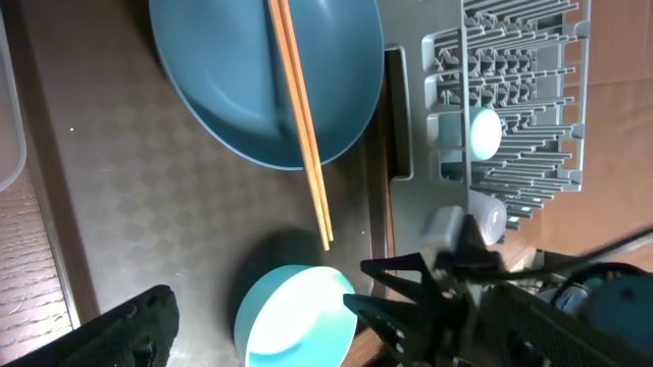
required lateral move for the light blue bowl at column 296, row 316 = left
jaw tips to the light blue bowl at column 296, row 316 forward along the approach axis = 17 centimetres
